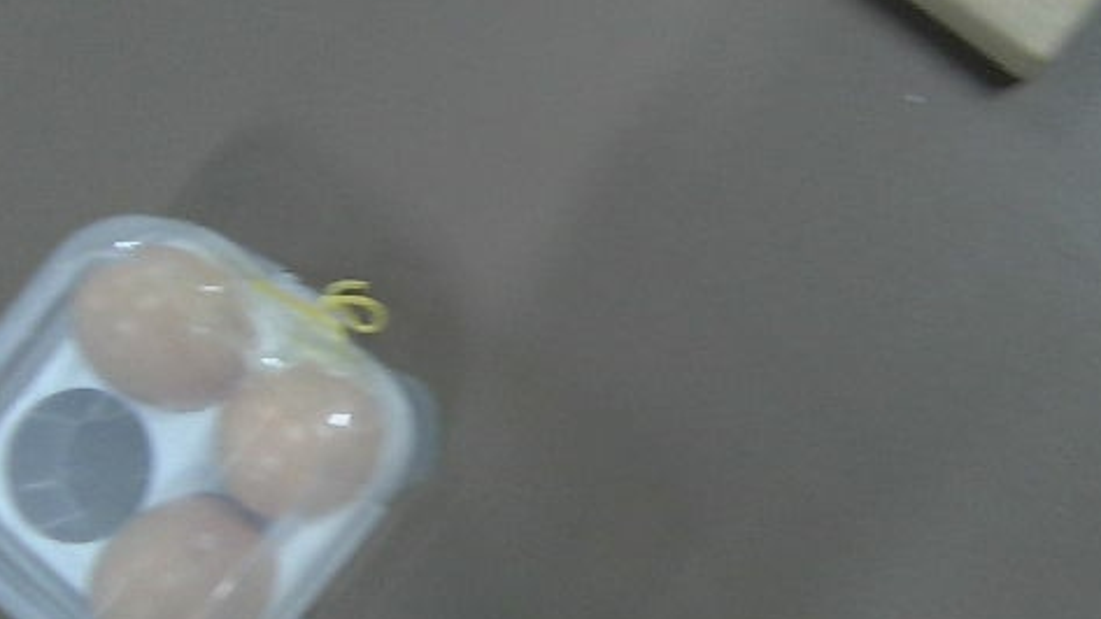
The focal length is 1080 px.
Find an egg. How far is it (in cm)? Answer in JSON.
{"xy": [164, 329], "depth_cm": 27.2}
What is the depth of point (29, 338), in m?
0.297
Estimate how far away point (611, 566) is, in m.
0.312
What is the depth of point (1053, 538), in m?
0.300
